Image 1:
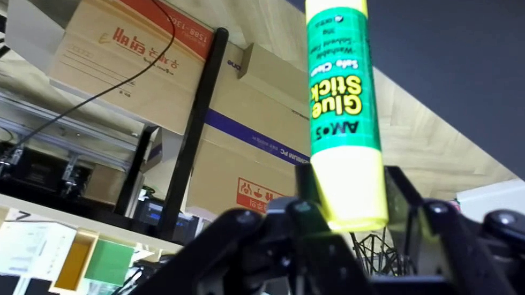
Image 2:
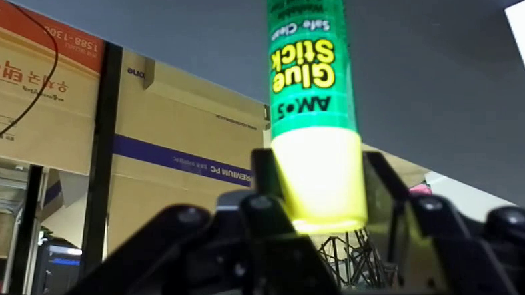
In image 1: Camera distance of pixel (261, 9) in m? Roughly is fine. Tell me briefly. That's 1.3m.
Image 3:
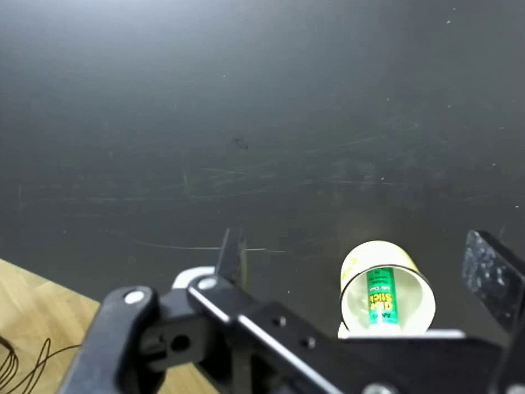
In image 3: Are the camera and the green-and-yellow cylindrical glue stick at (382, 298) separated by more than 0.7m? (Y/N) N.
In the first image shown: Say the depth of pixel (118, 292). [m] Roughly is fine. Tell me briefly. The depth is 1.1m.
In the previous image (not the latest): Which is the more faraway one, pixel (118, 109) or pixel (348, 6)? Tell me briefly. The more distant is pixel (118, 109).
